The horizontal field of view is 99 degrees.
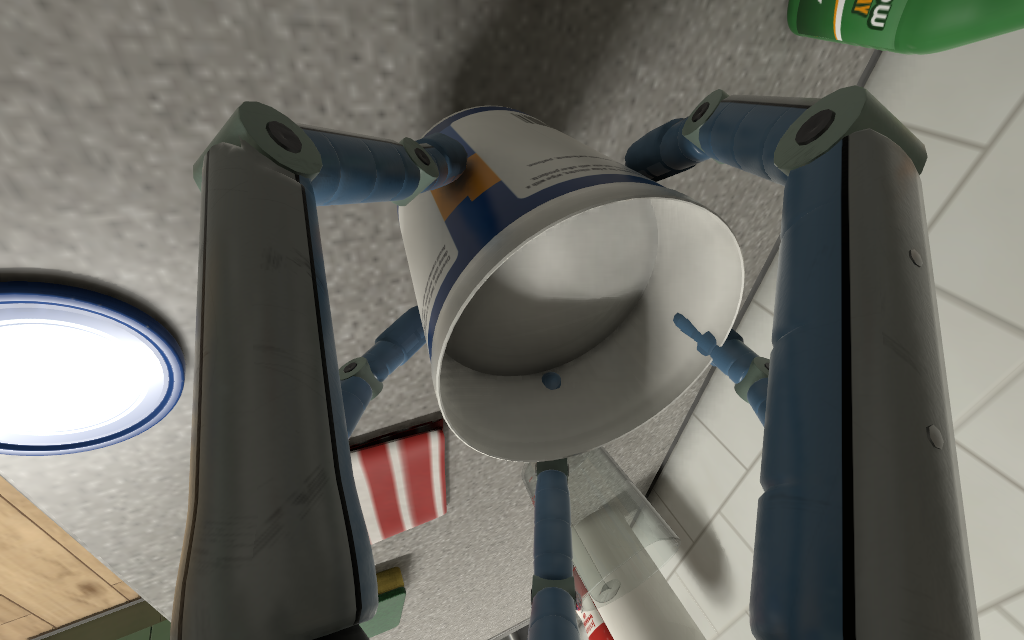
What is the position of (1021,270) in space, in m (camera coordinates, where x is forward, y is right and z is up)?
(0.304, 0.353, 0.034)

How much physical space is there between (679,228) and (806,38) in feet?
0.893

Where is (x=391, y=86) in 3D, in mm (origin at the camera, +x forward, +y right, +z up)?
(215, -59, 115)

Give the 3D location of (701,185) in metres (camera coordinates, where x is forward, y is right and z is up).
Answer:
(0.354, 0.153, 0.109)

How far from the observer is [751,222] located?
0.415 m

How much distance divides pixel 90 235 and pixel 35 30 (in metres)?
0.080

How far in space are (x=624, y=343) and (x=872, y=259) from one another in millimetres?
146

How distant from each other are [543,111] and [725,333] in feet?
0.568

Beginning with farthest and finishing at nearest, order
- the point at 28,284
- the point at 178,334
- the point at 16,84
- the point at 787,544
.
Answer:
the point at 178,334 > the point at 28,284 > the point at 16,84 > the point at 787,544

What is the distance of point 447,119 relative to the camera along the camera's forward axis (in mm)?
193

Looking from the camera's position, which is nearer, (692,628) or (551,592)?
(551,592)

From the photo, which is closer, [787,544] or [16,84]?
[787,544]

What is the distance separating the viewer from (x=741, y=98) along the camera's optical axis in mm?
94

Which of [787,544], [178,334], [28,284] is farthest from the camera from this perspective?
[178,334]

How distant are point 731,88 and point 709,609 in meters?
0.734

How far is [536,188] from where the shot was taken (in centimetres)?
11.8

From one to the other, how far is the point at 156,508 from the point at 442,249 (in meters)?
0.330

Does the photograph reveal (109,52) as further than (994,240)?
No

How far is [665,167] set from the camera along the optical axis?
12.7cm

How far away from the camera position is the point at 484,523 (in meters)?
0.554

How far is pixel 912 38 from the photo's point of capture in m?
0.236

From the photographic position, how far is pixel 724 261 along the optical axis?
0.142 m

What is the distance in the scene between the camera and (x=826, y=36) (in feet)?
0.901
